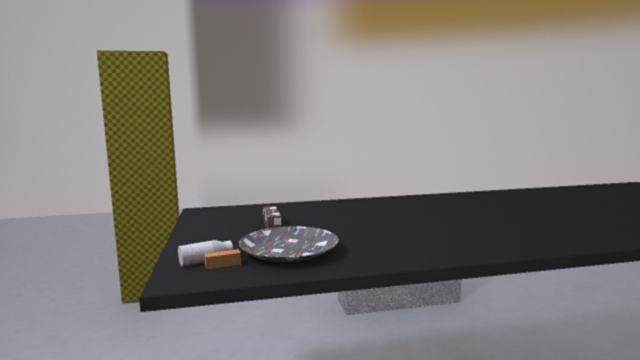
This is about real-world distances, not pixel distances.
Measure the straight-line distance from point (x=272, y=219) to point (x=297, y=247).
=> 16.3 centimeters.
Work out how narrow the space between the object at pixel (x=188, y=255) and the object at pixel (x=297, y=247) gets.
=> 1.4 centimeters.
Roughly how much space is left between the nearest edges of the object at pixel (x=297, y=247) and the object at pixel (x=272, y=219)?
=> 4.5 centimeters.
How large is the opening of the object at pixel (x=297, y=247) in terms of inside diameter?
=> 22.6 centimeters.
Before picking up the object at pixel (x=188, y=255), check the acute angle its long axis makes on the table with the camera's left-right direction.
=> 30°.
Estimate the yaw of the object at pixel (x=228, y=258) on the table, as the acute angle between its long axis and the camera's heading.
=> 70°.
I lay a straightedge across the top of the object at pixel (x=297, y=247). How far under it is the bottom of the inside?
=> 2.1 centimeters.
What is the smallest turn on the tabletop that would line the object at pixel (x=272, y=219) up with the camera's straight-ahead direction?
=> 13°.
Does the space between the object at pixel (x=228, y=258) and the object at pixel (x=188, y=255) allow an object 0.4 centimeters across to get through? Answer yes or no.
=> Yes.
